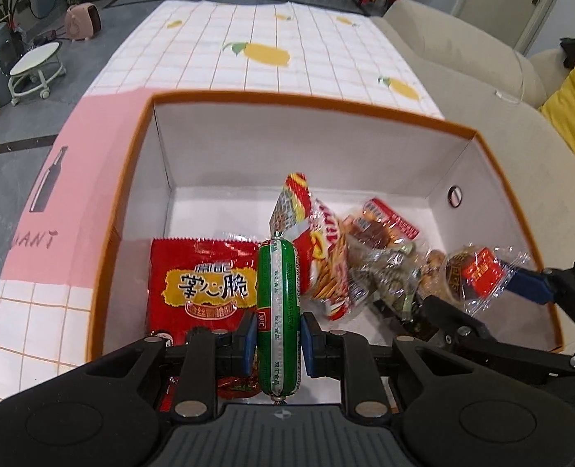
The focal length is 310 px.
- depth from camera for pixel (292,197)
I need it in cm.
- approximately 20.1cm
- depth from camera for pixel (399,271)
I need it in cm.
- approximately 22.3cm
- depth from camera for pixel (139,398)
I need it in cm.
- approximately 5.7cm
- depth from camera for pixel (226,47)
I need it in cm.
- approximately 46.5cm
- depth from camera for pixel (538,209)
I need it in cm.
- approximately 40.0cm
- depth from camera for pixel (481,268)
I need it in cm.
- approximately 15.7cm
